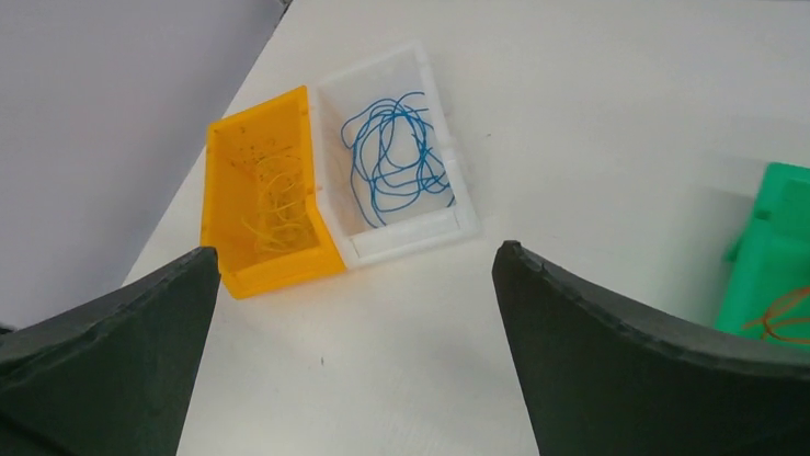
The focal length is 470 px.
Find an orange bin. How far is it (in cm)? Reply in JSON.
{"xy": [285, 271], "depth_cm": 43.6}
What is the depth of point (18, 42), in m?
0.469
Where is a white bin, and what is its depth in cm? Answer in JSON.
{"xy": [410, 241], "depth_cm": 40.4}
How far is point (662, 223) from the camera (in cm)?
35.8
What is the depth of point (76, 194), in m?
0.552
